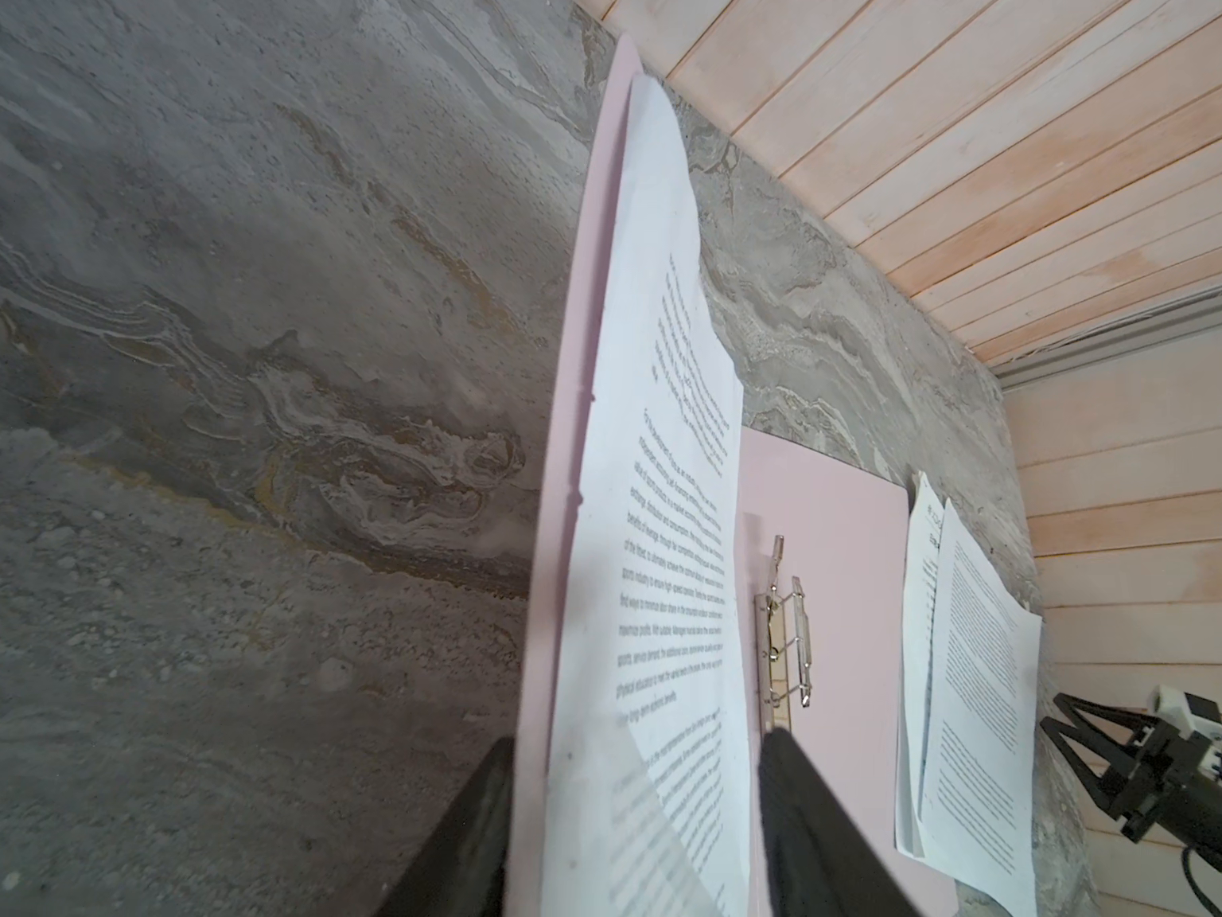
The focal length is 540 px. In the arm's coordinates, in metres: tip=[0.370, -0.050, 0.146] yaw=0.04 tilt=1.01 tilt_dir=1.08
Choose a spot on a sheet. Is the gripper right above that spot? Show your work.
Sheet: at (649, 781)
Where the gripper would land: (398, 719)
Error right in the picture ≈ 0.028 m
Error up in the picture ≈ -0.009 m
Picture right, in the arm's axes = (cos(yaw), sin(yaw)) = (cos(0.04), sin(0.04)) = (0.999, 0.040)
Picture up, in the arm's axes = (-sin(yaw), cos(yaw)) = (-0.040, 0.999)
Move = error right × picture right + error up × picture up = 0.028 × (0.999, 0.040) + (-0.009) × (-0.040, 0.999) = (0.028, -0.008) m
Goal = tip + move = (0.370, -0.050) + (0.028, -0.008) = (0.398, -0.058) m
Length of the move = √(0.028² + (-0.008)²) = 0.029 m
Lined up (within 0.02 m)? 0.029 ≥ 0.02, so no
